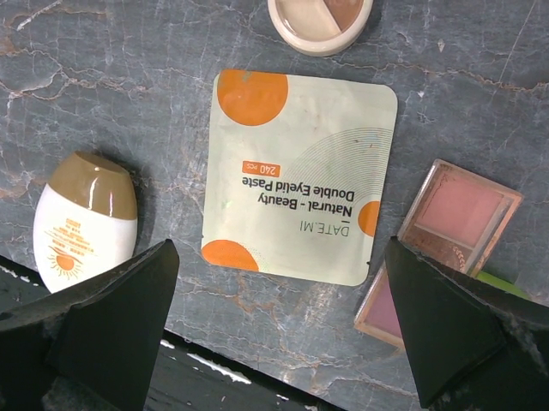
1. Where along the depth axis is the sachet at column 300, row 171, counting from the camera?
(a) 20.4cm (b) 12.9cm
a
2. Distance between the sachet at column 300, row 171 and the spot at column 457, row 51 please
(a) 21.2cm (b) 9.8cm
b
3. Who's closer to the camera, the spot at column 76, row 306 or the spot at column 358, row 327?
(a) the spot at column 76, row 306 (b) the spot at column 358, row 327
a
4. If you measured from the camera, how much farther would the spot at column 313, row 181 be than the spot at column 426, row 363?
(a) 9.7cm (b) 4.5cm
a
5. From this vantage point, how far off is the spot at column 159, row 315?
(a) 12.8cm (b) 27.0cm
a
